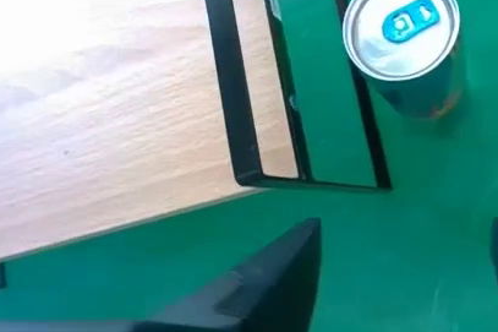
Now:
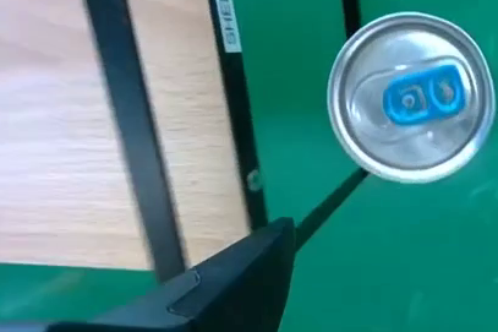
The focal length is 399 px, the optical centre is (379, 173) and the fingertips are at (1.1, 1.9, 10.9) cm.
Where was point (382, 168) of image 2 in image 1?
[385, 77]
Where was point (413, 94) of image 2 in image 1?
[402, 19]
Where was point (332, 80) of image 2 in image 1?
[346, 23]
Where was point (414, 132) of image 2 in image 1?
[404, 46]
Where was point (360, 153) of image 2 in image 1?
[367, 71]
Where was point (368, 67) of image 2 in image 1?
[368, 12]
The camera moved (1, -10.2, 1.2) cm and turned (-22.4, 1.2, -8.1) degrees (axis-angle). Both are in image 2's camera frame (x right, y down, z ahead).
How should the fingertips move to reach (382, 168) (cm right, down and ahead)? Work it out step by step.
Same point in image 1: (385, 77)
Lens distortion: small
With the camera's turn undone = (385, 77) rotated by (22.4, -1.2, 8.1) degrees = (406, -114)
Parallax in y = -114 − 168 = -282 px
Pixels from centre = -114 − 173 = -287 px
Depth = (focal length × move down − pixels from centre × move ahead) ÷ parallax = (399 × (-10.2) − (-287) × 1.2) ÷ (-282) = (-4069.8 − (-344.4)) ÷ (-282) = -3725.4 ÷ (-282) = 13.2 cm
Right of the camera = (x − centre x) × depth ÷ focal length = (382 − 379) × 13.2 ÷ 399 = 0.1 cm
Down from the camera = (y − centre y) × depth ÷ focal length = (168 − 173) × 13.2 ÷ 399 = -0.2 cm
From the fingertips = (right, down, depth) − fingertips = (0.1, -0.2, 13.2) − (1.1, 1.9, 10.9) = (-1.0, -2.1, 2.3) cm
Is that point where the fingertips would close? no
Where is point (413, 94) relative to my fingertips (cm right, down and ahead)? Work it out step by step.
Same point in image 1: (402, 19)
Lens distortion: small
With the camera's turn undone = (402, 19) rotated by (22.4, -1.2, 8.1) degrees = (440, -198)
Parallax in y = -198 − 94 = -292 px
Pixels from centre = -198 − 173 = -371 px
Depth = (focal length × move down − pixels from centre × move ahead) ÷ parallax = (399 × (-10.2) − (-371) × 1.2) ÷ (-292) = (-4069.8 − (-445.2)) ÷ (-292) = -3624.6 ÷ (-292) = 12.4 cm
Right of the camera = (x − centre x) × depth ÷ focal length = (413 − 379) × 12.4 ÷ 399 = 1.1 cm
Down from the camera = (y − centre y) × depth ÷ focal length = (94 − 173) × 12.4 ÷ 399 = -2.5 cm
From the fingertips = (right, down, depth) − fingertips = (1.1, -2.5, 12.4) − (1.1, 1.9, 10.9) = (0.0, -4.4, 1.5) cm
Is that point where the fingertips would close? no
